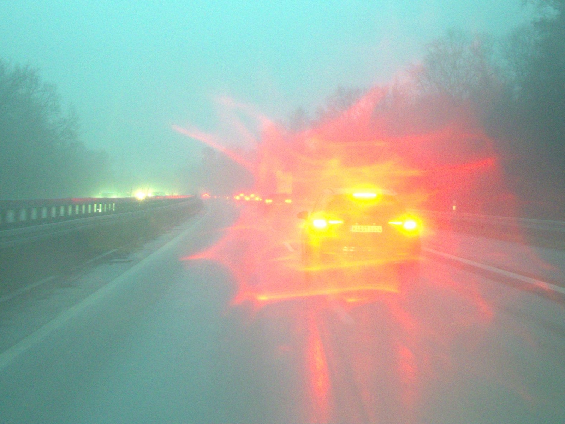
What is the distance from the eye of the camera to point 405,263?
18.0m

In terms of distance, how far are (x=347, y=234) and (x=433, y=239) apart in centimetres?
127

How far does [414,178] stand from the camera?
17982 mm

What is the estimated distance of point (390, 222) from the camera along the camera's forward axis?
1801 centimetres

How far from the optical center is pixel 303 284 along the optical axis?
18.1 metres

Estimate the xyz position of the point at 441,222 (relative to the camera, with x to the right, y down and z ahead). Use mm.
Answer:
(2365, 148, 18024)

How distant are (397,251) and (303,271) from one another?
1.43 meters

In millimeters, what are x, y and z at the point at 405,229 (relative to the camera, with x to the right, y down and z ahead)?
(1832, 265, 18026)

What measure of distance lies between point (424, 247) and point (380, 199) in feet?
3.16

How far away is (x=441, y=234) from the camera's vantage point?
58.6ft

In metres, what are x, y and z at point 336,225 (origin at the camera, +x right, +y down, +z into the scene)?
(0.80, 0.20, 18.09)

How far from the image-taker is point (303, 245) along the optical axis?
18053 mm

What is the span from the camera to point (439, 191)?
17.9 meters

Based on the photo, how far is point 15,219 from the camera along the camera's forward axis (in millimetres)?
22104

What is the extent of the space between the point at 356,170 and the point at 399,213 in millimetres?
908

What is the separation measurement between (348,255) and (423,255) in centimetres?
112

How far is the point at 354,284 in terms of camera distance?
1801cm

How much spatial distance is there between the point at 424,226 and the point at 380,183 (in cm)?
92
